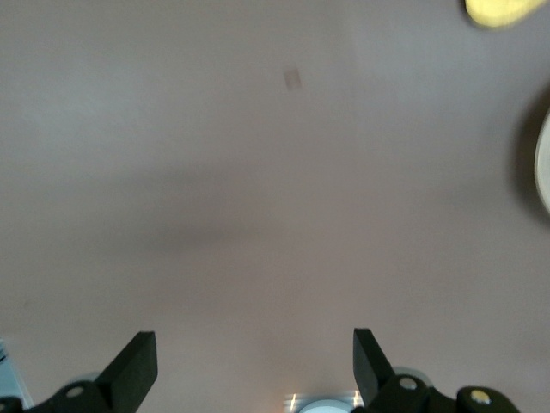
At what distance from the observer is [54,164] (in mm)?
585

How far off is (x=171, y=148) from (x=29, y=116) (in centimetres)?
24.8

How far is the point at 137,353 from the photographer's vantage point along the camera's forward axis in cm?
13.0

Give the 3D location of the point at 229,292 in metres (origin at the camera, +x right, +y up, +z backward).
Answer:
(-0.093, -0.158, -0.637)

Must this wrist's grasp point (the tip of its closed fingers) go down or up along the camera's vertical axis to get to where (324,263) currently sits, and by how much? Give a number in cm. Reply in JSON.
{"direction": "down", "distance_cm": 3.5}

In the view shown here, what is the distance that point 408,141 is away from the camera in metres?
0.54

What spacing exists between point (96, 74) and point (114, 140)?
4.23 inches

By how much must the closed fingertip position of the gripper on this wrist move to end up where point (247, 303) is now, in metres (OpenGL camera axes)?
(-0.049, -0.117, -0.477)

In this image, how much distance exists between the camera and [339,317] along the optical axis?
0.64 meters

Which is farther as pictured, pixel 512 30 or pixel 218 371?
pixel 218 371

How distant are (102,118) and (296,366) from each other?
592 millimetres

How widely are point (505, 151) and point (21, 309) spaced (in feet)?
3.13

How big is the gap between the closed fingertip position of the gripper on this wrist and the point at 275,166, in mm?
422

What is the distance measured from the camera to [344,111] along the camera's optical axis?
21.04 inches

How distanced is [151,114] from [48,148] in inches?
7.83

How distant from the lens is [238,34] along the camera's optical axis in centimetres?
51.2

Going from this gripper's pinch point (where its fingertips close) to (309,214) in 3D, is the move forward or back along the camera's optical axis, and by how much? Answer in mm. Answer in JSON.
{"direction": "forward", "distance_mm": 420}

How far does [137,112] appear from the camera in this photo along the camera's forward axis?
21.75 inches

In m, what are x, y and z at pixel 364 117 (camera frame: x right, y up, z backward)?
(0.140, 0.149, -0.535)

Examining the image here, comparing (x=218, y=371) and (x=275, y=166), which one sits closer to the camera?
(x=275, y=166)

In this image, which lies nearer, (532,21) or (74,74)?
(532,21)

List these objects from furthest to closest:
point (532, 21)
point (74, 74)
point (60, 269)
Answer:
point (60, 269), point (74, 74), point (532, 21)

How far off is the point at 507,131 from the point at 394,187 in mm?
195

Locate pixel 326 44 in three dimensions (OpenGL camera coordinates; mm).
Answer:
(76, 255, -509)

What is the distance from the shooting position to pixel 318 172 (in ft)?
1.85

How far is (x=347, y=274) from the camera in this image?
2.009ft

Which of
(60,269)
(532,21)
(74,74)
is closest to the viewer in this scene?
(532,21)
